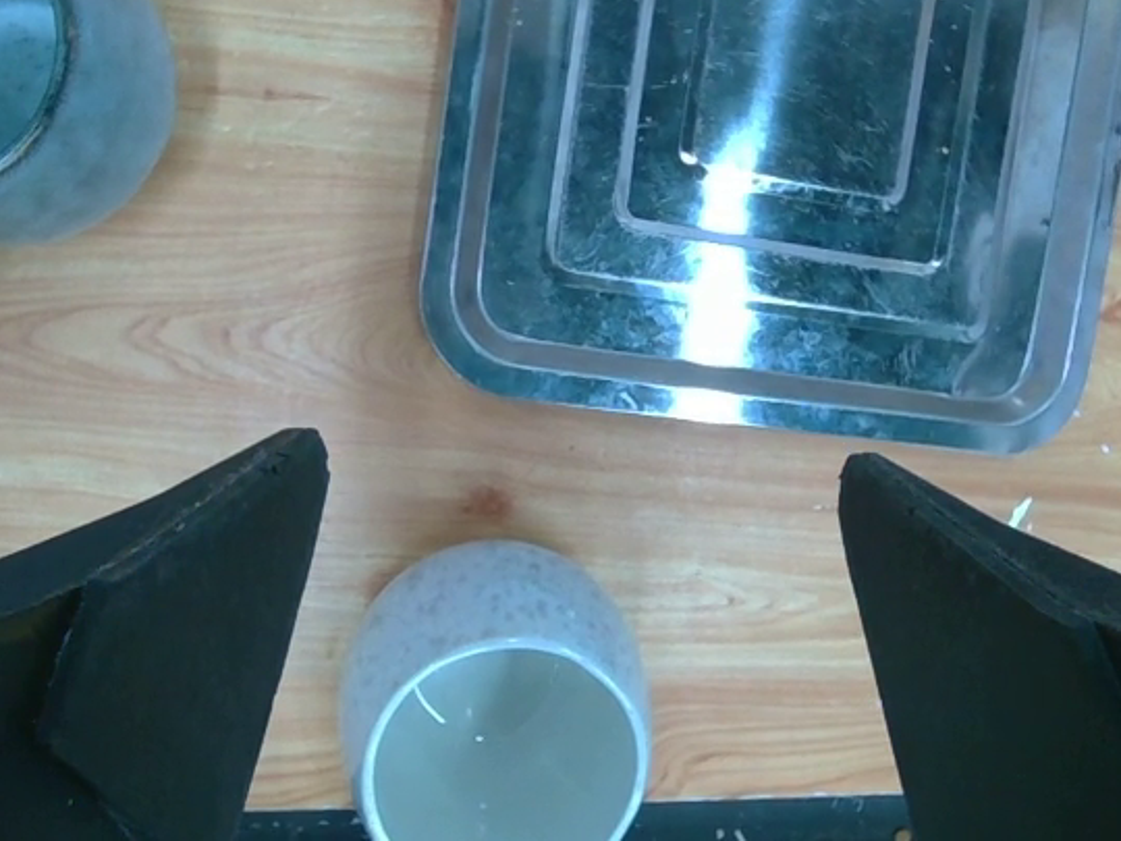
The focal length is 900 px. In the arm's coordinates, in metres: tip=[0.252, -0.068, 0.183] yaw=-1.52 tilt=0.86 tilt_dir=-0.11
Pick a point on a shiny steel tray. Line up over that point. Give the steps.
Shiny steel tray: at (785, 119)
Spot straight below the gripper: (500, 391)
Offset right in the picture ≈ 0.103 m
Offset up in the picture ≈ 0.101 m
Picture right, in the arm's axes = (cos(yaw), sin(yaw)) = (cos(-1.52), sin(-1.52)) = (0.051, -0.999)
Picture up, in the arm's axes = (-sin(yaw), cos(yaw)) = (0.999, 0.051)
Move = offset right × picture right + offset up × picture up = 0.103 × (0.051, -0.999) + 0.101 × (0.999, 0.051) = (0.106, -0.098) m
Goal = tip + move = (0.252, -0.068) + (0.106, -0.098) = (0.358, -0.166) m
Length of the move = √(0.106² + (-0.098)²) = 0.144 m
Lined up to begin with (within 0.02 m)? 0.144 ≥ 0.02, so no
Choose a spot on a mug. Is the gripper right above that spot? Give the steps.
Mug: at (493, 717)
Spot straight below the gripper: (500, 391)
Offset right in the picture ≈ 0.000 m
Offset up in the picture ≈ -0.118 m
Picture right, in the arm's axes = (cos(yaw), sin(yaw)) = (cos(-1.52), sin(-1.52)) = (0.051, -0.999)
Picture up, in the arm's axes = (-sin(yaw), cos(yaw)) = (0.999, 0.051)
Move = offset right × picture right + offset up × picture up = 0.000 × (0.051, -0.999) + (-0.118) × (0.999, 0.051) = (-0.118, -0.006) m
Goal = tip + move = (0.252, -0.068) + (-0.118, -0.006) = (0.134, -0.074) m
Length of the move = √((-0.118)² + (-0.006)²) = 0.118 m
Lined up (within 0.02 m)? 0.118 ≥ 0.02, so no
